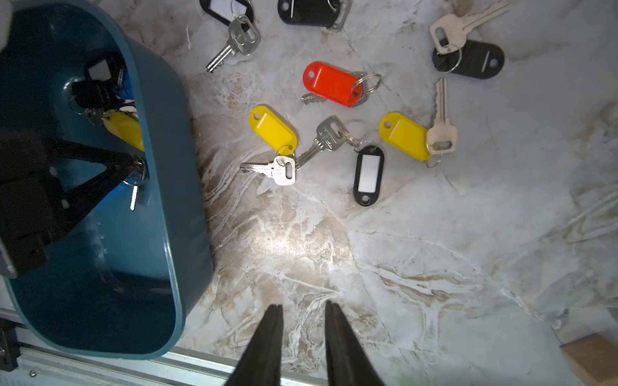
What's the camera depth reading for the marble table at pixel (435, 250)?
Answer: 19.0 centimetres.
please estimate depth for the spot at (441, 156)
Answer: 17.4 centimetres.
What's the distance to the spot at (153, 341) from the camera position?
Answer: 18.2 centimetres.
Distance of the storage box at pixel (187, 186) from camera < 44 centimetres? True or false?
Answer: True.
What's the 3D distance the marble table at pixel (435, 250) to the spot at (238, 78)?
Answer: 22.1 centimetres.
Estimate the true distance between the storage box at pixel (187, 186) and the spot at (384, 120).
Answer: 16.9 centimetres.
